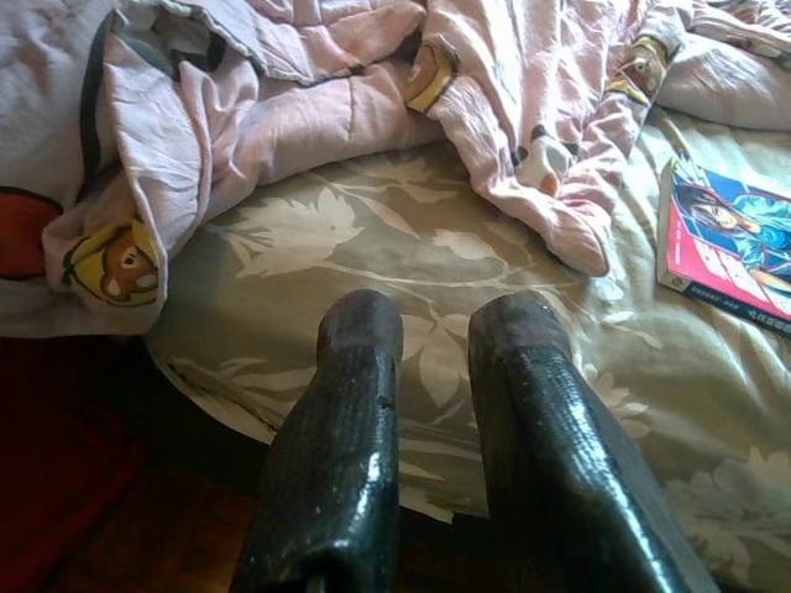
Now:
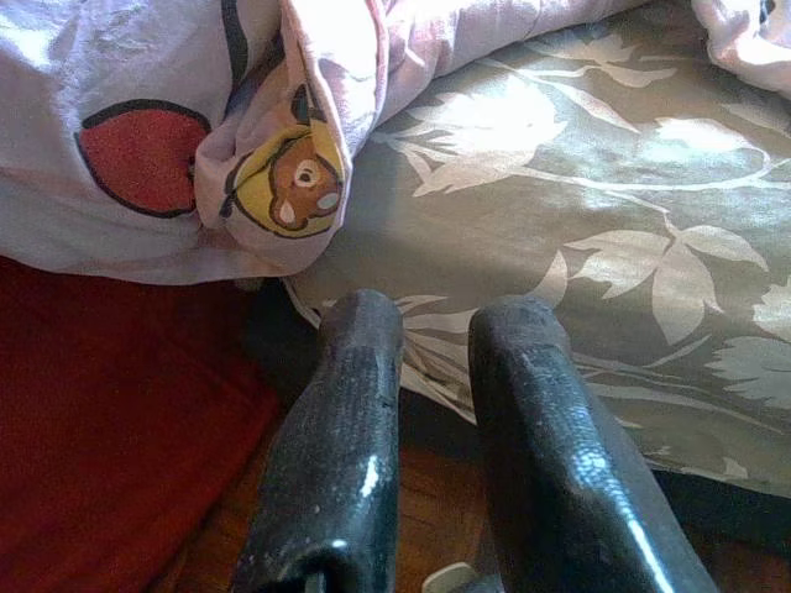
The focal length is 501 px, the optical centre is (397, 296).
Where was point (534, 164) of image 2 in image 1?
[333, 259]
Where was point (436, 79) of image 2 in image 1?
[263, 187]
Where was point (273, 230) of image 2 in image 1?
[105, 299]
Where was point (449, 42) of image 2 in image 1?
[268, 162]
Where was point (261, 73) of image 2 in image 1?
[112, 171]
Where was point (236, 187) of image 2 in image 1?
[73, 263]
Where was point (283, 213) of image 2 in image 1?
[111, 287]
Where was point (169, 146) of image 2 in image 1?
[22, 224]
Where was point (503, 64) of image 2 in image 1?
[322, 178]
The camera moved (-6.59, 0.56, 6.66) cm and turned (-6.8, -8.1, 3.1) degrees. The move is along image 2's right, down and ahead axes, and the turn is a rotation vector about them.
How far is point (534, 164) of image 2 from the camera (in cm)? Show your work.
In image 1: (333, 259)
Lens distortion: small
Corrected for the turn = (333, 259) rotated by (6.8, 8.1, -3.1) degrees = (400, 201)
Shift in x = 400 - 534 = -134 px
Pixels from centre = 400 - 397 = 3 px
Depth = (focal length * move right - pixels from centre * move ahead) / shift = (501 * (-6.59) - 3 * 6.66) / (-134) = (-3301.59 - 19.98) / (-134) = -3321.57 / (-134) = 24.8 cm
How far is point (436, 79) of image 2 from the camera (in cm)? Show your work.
In image 1: (263, 187)
Lens distortion: small
Corrected for the turn = (263, 187) rotated by (6.8, 8.1, -3.1) degrees = (326, 132)
Shift in x = 326 - 436 = -110 px
Pixels from centre = 326 - 397 = -71 px
Depth = (focal length * move right - pixels from centre * move ahead) / shift = (501 * (-6.59) - (-71) * 6.66) / (-110) = (-3301.59 - (-472.86)) / (-110) = -2828.73 / (-110) = 25.7 cm
